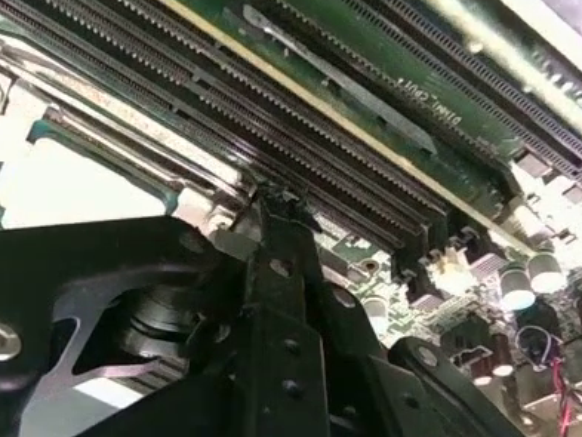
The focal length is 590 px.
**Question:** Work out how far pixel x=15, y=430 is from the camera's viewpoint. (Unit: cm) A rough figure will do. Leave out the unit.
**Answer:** 7

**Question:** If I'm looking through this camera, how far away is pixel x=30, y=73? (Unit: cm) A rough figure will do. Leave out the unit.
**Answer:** 14

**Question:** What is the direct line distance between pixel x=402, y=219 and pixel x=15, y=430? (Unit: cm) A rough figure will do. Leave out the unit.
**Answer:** 11

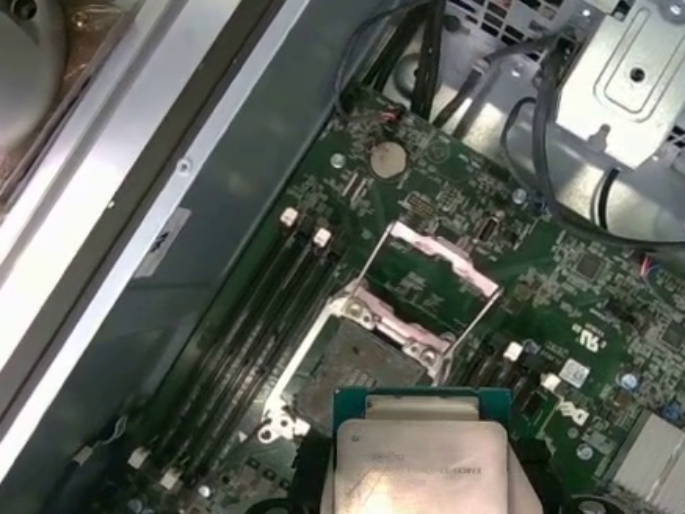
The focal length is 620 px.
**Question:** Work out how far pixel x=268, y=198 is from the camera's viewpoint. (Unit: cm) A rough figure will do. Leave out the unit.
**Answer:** 34

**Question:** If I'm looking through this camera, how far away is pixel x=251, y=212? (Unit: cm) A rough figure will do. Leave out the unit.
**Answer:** 32

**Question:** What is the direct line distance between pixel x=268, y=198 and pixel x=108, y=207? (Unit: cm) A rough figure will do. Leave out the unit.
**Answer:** 14

